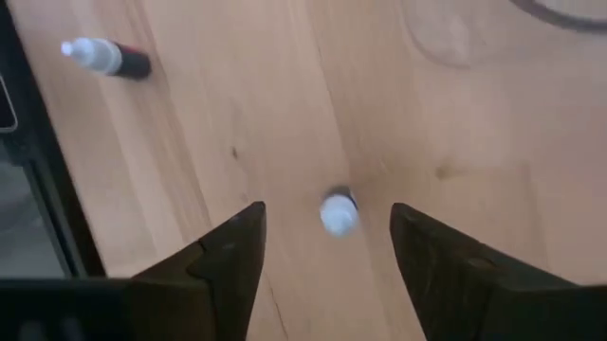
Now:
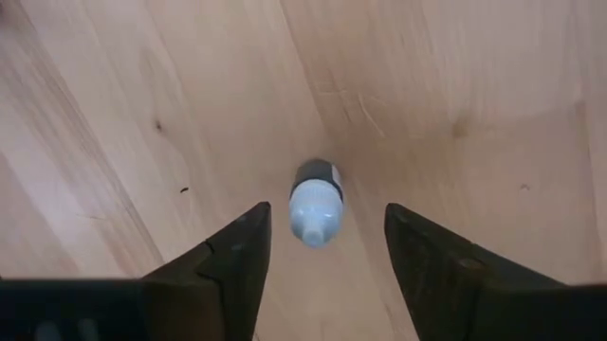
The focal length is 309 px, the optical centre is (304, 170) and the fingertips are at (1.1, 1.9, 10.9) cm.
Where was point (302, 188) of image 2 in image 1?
[329, 201]
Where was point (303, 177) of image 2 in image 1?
[330, 194]
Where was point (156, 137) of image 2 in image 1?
[232, 161]
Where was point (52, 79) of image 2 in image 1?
[172, 119]
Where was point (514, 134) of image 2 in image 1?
[481, 177]
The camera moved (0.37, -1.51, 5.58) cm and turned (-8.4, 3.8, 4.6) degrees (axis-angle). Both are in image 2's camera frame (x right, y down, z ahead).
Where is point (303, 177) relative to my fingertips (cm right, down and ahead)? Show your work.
Match in image 1: (330, 194)
Lens distortion: small
Corrected for the turn = (330, 194) rotated by (8.4, -3.8, -4.6) degrees = (309, 147)
Parallax in y = 147 − 177 = -30 px
Pixels from centre = 147 − 170 = -23 px
Depth = (focal length × move down − pixels from centre × move ahead) ÷ parallax = (309 × (-1.51) − (-23) × 5.58) ÷ (-30) = (-466.59 − (-128.34)) ÷ (-30) = -338.25 ÷ (-30) = 11.3 cm
Right of the camera = (x − centre x) × depth ÷ focal length = (303 − 304) × 11.3 ÷ 309 = 0.0 cm
Down from the camera = (y − centre y) × depth ÷ focal length = (177 − 170) × 11.3 ÷ 309 = 0.3 cm
From the fingertips = (right, down, depth) − fingertips = (0.0, 0.3, 11.3) − (1.1, 1.9, 10.9) = (-1.1, -1.6, 0.4) cm
Between the fingers? maybe
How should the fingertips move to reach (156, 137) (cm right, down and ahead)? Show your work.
Match in image 1: (232, 161)
Lens distortion: small
Corrected for the turn = (232, 161) rotated by (8.4, -3.8, -4.6) degrees = (206, 121)
Parallax in x = 206 − 156 = 50 px
Pixels from centre = 206 − 304 = -98 px
Depth = (focal length × move right − pixels from centre × move ahead) ÷ parallax = (309 × 0.37 − (-98) × 5.58) ÷ 50 = (114.33 − (-546.84)) ÷ 50 = 661.17 ÷ 50 = 13.2 cm
Right of the camera = (x − centre x) × depth ÷ focal length = (156 − 304) × 13.2 ÷ 309 = -6.3 cm
Down from the camera = (y − centre y) × depth ÷ focal length = (137 − 170) × 13.2 ÷ 309 = -1.4 cm
From the fingertips = (right, down, depth) − fingertips = (-6.3, -1.4, 13.2) − (1.1, 1.9, 10.9) = (-7.4, -3.3, 2.3) cm
Between the fingers? no
